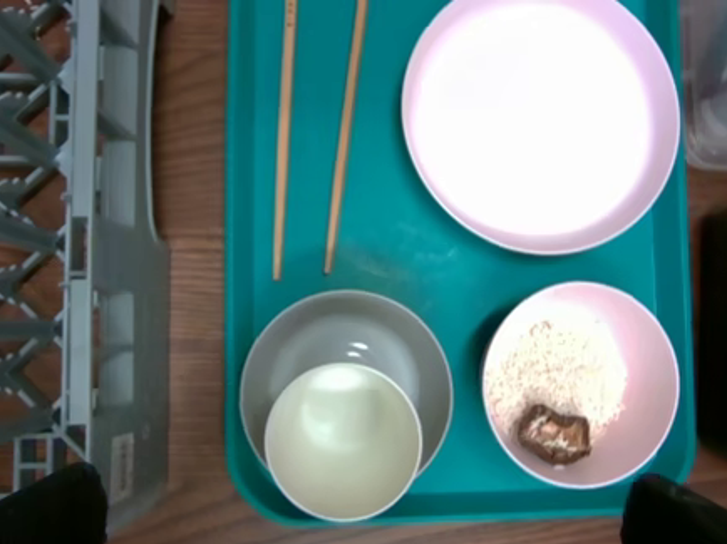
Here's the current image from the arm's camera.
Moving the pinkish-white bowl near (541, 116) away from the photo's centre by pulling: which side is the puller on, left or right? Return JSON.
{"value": "right"}
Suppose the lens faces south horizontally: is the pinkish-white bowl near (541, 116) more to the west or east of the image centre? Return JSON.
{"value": "west"}
